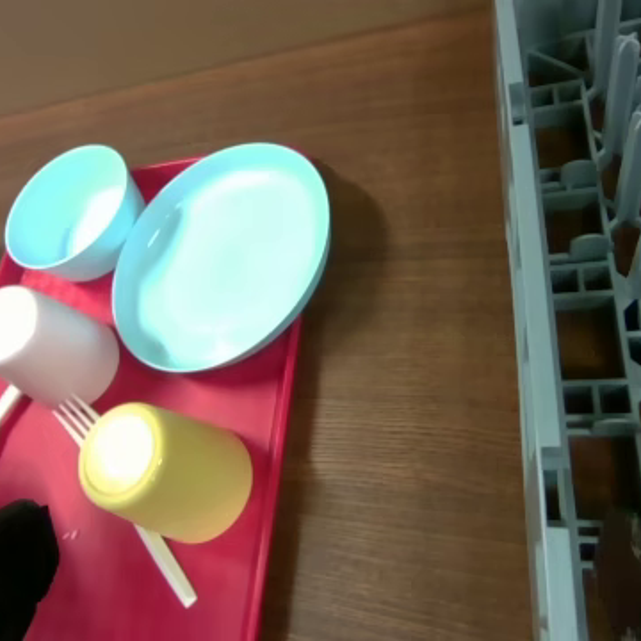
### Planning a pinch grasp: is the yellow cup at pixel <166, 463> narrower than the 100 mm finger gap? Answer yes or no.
yes

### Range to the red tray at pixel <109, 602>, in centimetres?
Estimated at 35.5 cm.

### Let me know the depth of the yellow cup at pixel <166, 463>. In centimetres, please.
Looks like 29.3 cm.

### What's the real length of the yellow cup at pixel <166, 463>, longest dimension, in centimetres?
It's about 10.1 cm long.

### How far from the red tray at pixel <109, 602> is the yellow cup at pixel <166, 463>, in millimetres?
Just about 131 mm.

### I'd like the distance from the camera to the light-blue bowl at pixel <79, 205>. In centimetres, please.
I'd estimate 50.7 cm.

